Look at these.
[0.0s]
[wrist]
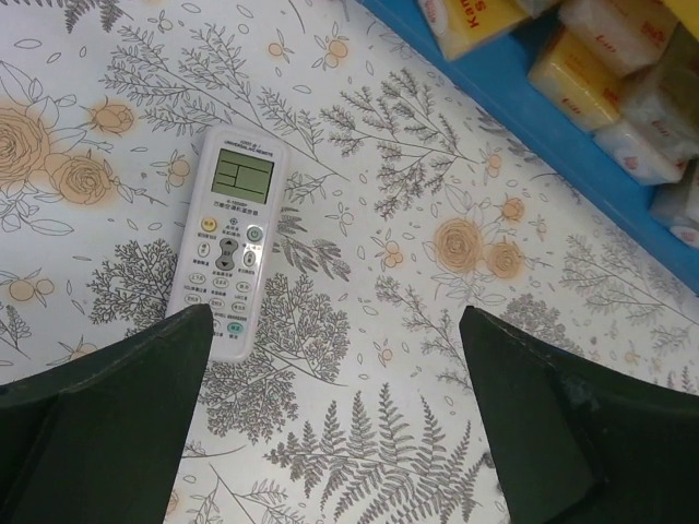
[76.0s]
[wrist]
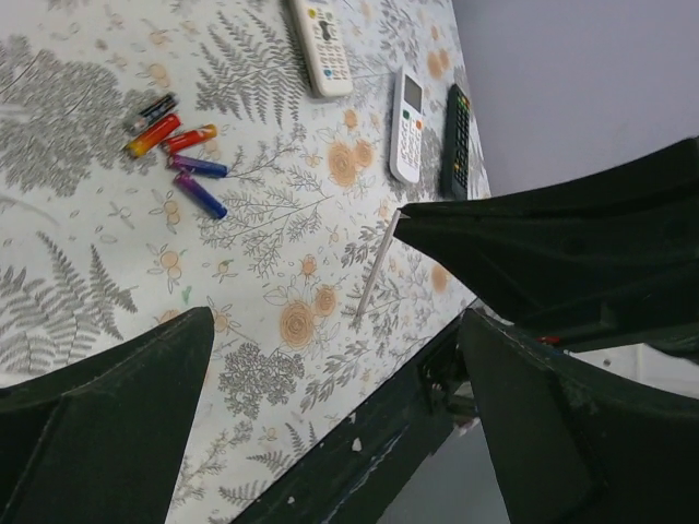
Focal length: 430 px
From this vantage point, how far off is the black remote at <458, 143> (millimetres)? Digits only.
600
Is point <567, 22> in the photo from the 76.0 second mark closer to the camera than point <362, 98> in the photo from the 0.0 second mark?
No.
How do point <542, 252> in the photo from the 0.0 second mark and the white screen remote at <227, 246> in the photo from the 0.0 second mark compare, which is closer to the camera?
white screen remote at <227, 246> in the photo from the 0.0 second mark
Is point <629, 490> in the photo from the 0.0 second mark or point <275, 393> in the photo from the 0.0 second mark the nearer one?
point <629, 490> in the photo from the 0.0 second mark
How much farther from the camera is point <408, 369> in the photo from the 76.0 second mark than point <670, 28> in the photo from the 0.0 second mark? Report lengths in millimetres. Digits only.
228
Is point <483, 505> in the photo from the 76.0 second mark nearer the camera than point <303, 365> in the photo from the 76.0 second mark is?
No.
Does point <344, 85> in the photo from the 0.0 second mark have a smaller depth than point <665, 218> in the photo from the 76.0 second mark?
No.
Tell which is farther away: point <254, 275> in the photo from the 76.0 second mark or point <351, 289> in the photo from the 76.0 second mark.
point <351, 289> in the photo from the 76.0 second mark
